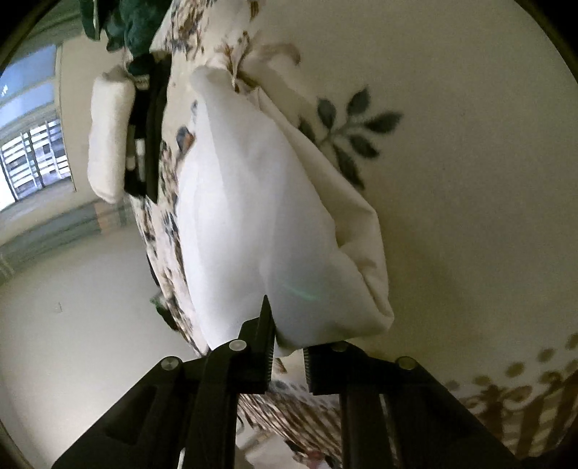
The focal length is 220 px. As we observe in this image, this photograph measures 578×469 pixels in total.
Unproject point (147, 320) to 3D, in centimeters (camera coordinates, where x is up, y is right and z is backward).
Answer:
(-76.4, -134.1, -170.0)

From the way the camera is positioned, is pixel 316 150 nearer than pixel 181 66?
Yes

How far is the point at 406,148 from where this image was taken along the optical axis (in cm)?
8.3

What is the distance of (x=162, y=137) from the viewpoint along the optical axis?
33.6cm

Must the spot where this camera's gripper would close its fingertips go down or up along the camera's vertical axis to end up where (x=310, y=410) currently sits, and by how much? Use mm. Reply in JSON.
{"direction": "down", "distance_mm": 170}

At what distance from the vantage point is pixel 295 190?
97mm

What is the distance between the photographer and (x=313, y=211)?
0.306ft

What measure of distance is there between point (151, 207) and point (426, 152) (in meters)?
0.622

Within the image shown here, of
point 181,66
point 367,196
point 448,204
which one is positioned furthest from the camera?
point 181,66

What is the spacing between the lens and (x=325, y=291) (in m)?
0.087

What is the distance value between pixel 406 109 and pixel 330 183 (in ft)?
0.174

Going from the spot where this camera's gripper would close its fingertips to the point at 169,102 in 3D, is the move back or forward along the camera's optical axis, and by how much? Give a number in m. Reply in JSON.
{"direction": "forward", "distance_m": 0.154}

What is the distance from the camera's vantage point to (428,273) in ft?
0.300

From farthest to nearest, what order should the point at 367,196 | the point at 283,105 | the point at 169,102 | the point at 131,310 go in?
the point at 131,310 > the point at 169,102 > the point at 283,105 > the point at 367,196

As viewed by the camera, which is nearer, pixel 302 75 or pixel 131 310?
pixel 302 75

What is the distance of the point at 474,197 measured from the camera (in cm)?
6.6

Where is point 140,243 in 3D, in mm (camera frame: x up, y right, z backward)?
(-37, -1646, -2077)

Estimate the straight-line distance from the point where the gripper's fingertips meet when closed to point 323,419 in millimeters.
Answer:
190

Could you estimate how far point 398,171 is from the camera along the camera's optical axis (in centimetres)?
9.0

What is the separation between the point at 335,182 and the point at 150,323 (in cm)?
223.5

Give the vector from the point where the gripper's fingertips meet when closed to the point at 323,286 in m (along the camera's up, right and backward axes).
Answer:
(0.018, 0.013, 0.042)

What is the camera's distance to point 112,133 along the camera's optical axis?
0.263m

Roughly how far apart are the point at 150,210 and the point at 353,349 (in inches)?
24.48

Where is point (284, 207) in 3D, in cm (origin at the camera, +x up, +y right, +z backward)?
(1.4, -0.2, -9.8)

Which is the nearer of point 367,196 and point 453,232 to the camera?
point 453,232
